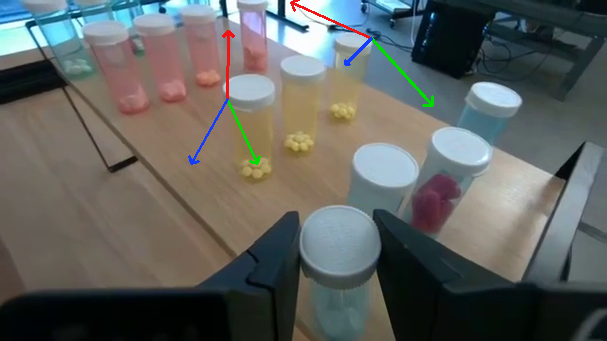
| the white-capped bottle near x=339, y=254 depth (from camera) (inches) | 4 |
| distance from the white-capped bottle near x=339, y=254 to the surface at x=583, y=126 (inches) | 109 |
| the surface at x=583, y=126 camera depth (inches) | 82 |
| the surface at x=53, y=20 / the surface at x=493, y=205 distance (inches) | 14 |
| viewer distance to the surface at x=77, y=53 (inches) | 10 |
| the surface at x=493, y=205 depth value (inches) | 8 |
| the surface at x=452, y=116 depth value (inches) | 82 |
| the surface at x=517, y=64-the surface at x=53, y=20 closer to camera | surface at x=53, y=20 |
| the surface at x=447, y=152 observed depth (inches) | 5 |
